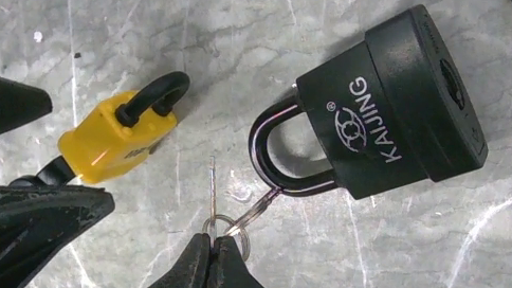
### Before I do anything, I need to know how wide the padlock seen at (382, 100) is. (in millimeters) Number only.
51

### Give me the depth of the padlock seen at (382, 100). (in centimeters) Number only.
15

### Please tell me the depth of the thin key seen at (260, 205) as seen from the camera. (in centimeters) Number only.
22

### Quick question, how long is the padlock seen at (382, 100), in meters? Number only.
0.09

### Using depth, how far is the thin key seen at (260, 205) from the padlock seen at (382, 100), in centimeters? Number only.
9

